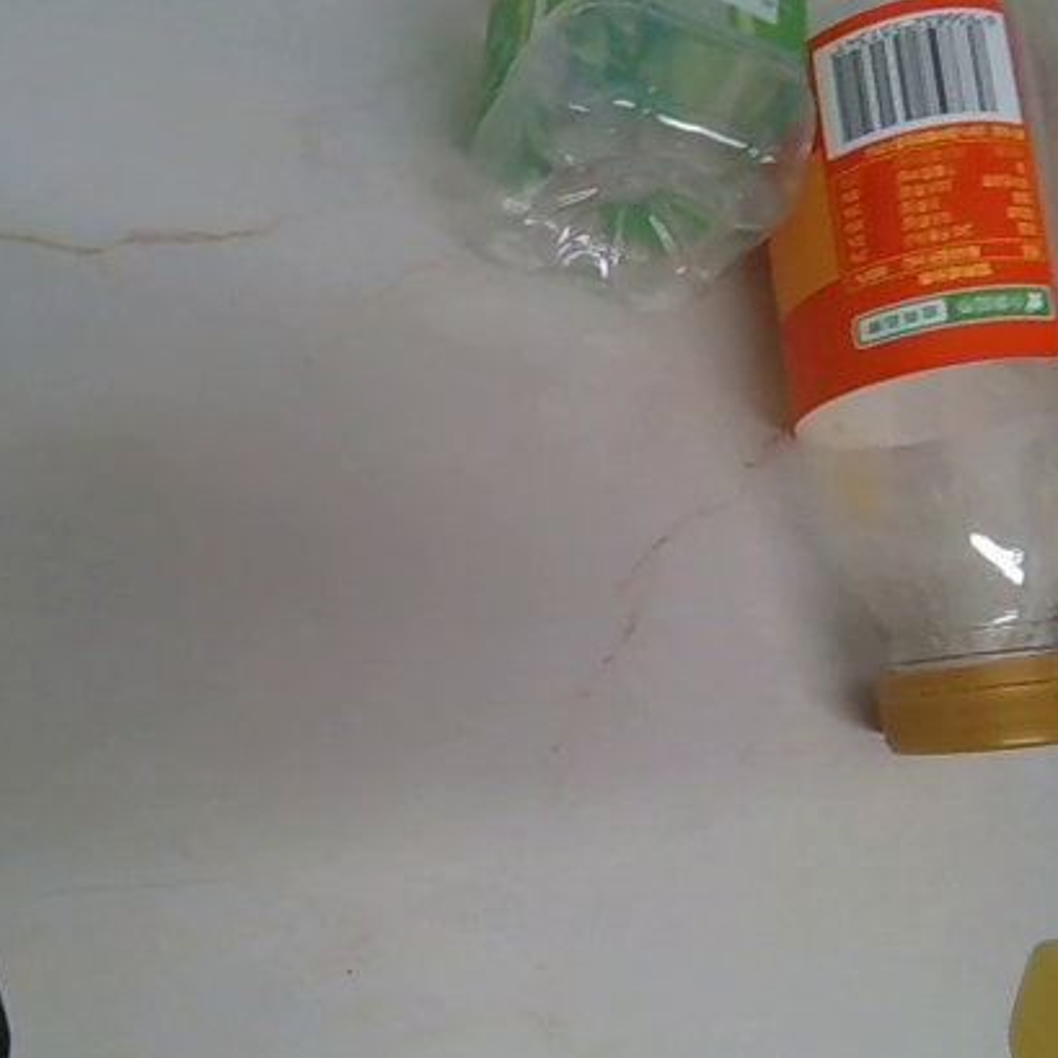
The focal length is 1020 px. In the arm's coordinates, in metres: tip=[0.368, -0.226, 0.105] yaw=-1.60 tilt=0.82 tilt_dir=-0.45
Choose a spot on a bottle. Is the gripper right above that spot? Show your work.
Bottle: pixel (927, 319)
Going straight down, the gripper lands at: (298, 961)
Offset right in the picture ≈ 0.103 m
Offset up in the picture ≈ 0.113 m
Picture right, in the arm's axes = (cos(yaw), sin(yaw)) = (cos(-1.60), sin(-1.60)) = (-0.029, -1.000)
Picture up, in the arm's axes = (-sin(yaw), cos(yaw)) = (1.000, -0.029)
Move = offset right × picture right + offset up × picture up = 0.103 × (-0.029, -1.000) + 0.113 × (1.000, -0.029) = (0.110, -0.106) m
New position = tip + move = (0.368, -0.226) + (0.110, -0.106) = (0.478, -0.332) m
Distance to move = √(0.110² + (-0.106)²) = 0.153 m
Lined up (within 0.02 m)? 0.153 ≥ 0.02, so no
